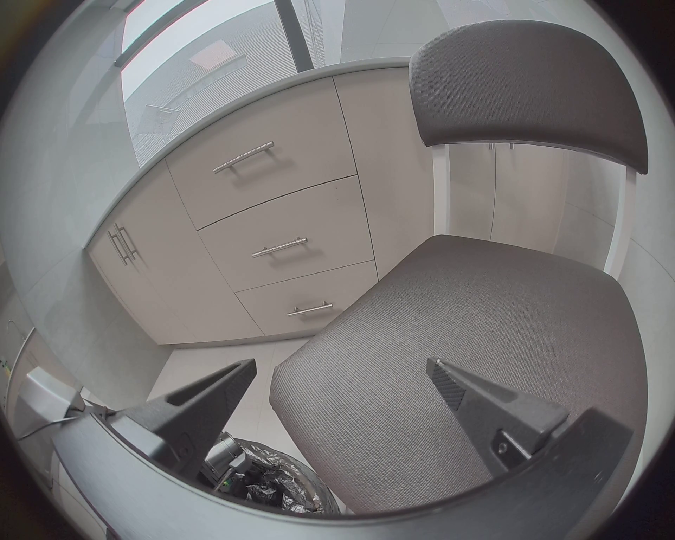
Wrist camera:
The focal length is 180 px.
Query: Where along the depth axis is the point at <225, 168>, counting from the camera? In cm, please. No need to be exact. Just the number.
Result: 32
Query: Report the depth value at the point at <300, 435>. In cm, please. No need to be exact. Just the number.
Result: 10
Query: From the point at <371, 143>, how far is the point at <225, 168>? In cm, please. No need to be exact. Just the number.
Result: 32
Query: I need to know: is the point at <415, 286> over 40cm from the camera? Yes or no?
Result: no
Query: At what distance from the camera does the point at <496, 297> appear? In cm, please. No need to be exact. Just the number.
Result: 15
